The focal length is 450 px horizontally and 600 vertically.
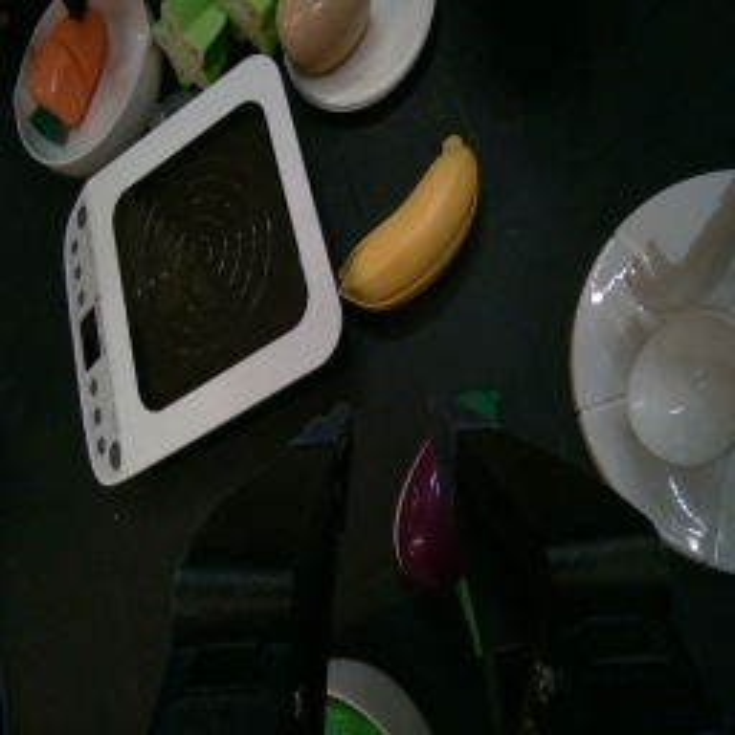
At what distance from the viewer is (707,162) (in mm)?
205

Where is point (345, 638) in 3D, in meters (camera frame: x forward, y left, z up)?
(0.230, 0.012, -0.105)

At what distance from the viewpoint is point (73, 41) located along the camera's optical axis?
317 mm

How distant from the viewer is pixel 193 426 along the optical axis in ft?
0.801

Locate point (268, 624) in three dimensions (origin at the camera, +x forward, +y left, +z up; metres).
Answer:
(0.055, 0.012, -0.024)

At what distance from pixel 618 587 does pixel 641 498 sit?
0.160 meters

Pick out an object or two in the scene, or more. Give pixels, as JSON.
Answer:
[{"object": "plate", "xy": [601, 354]}, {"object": "eggplant", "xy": [426, 509]}, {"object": "banana", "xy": [409, 228]}]

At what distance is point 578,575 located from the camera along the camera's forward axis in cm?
5.4

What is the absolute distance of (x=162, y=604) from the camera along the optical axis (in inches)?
10.98

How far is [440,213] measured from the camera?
0.215m

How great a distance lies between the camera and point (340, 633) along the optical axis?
0.759 ft

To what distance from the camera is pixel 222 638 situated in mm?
55
